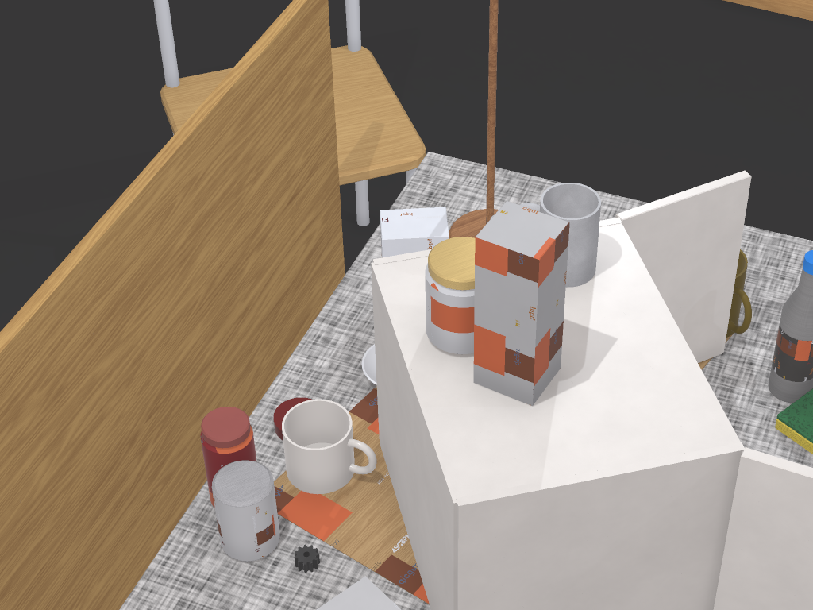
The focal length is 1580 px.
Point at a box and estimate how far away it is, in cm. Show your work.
Location: (519, 301)
Opposite edges: (475, 300), (563, 306)
Size in pixels = sqrt((563 - 475)**2 + (306 - 300)**2) = 88 px
Actual size ~ 9.6 cm
Depth = focal length * actual size / size in pixels = 1580 * 9.6 / 88 = 172.4 cm
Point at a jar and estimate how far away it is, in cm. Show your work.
Location: (451, 295)
Opposite edges: (449, 238), (449, 352)
Size in pixels = 352 - 238 = 114 px
Actual size ~ 12.6 cm
Depth = focal length * actual size / size in pixels = 1580 * 12.6 / 114 = 174.6 cm
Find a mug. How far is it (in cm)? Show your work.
Location: (321, 432)
Opposite edges: (298, 403), (342, 486)
Size in pixels = sqrt((342 - 298)**2 + (486 - 403)**2) = 94 px
Actual size ~ 12.0 cm
Depth = focal length * actual size / size in pixels = 1580 * 12.0 / 94 = 201.7 cm
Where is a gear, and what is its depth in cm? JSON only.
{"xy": [306, 558], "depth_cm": 191.8}
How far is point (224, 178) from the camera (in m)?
2.265
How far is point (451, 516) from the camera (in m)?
1.620
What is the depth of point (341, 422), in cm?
203.3
